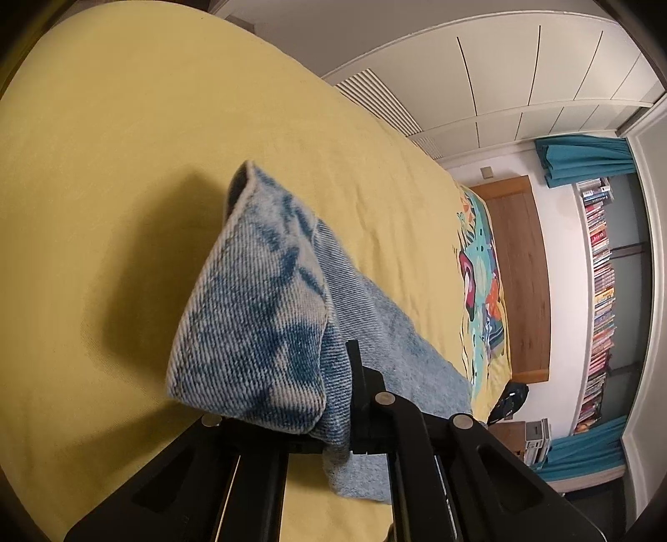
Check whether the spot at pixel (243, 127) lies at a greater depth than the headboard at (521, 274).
no
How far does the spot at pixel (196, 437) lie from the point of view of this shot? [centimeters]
about 5.5 centimeters
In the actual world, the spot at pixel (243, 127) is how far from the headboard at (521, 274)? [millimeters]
about 1899 millimeters
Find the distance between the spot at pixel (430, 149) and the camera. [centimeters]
about 134.2 centimeters
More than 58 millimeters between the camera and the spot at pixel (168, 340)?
yes
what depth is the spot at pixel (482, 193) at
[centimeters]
about 150.1 centimeters
